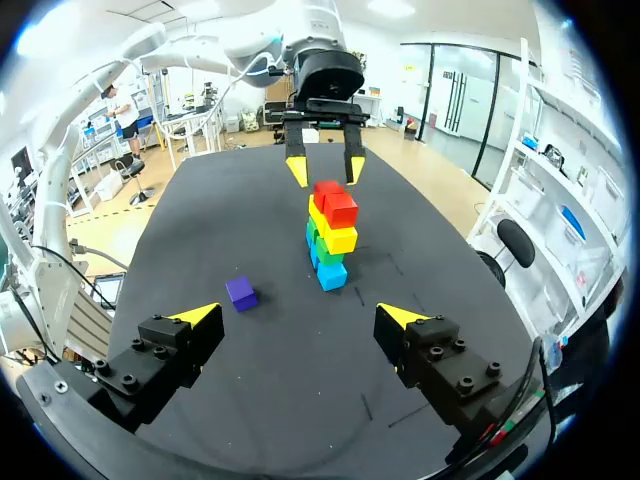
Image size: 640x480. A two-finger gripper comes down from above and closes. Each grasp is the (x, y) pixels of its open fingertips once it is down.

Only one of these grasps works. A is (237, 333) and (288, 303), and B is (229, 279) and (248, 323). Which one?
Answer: B

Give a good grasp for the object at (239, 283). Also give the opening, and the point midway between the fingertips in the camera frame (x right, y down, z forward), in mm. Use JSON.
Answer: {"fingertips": [[225, 304], [260, 290]], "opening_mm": 51, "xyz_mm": [-83, 85, 259]}

